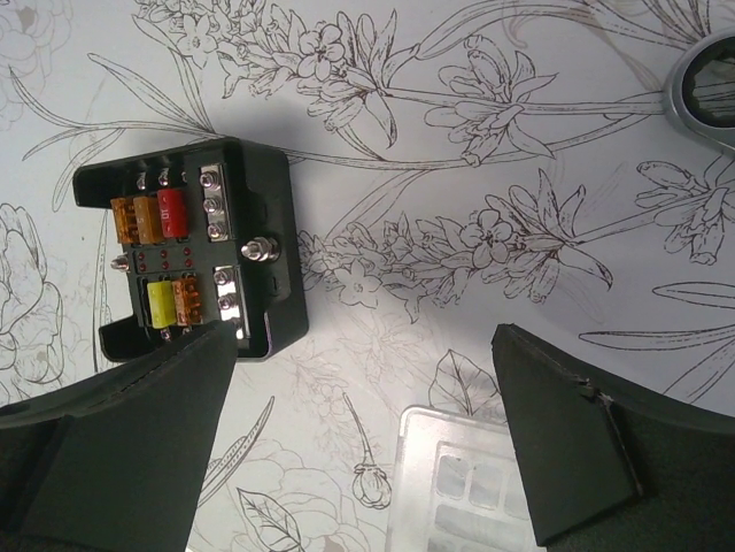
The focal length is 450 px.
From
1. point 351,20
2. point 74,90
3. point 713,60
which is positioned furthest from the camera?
point 74,90

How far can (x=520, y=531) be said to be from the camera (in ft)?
0.607

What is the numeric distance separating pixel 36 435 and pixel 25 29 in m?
0.262

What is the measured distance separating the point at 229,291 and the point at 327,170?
0.064 metres

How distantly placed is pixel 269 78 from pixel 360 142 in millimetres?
50

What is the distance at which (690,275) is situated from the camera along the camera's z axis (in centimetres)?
15.3

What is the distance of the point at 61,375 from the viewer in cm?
25.9

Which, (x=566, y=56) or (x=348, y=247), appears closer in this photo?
(x=566, y=56)

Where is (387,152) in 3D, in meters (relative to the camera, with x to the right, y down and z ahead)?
(0.007, -0.050, 0.181)

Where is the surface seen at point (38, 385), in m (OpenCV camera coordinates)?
(-0.199, 0.064, 0.266)

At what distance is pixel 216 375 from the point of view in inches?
5.18

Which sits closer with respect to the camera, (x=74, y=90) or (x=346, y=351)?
(x=346, y=351)

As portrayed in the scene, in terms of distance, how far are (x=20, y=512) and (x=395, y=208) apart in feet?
0.483

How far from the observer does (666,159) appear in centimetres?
15.1

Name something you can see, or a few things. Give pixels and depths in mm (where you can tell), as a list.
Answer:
- clear plastic cover (459, 489)
- fuse box (190, 247): 186 mm

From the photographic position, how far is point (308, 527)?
0.219 meters

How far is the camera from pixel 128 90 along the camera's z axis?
0.709 feet

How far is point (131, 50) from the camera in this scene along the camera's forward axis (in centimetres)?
21.2
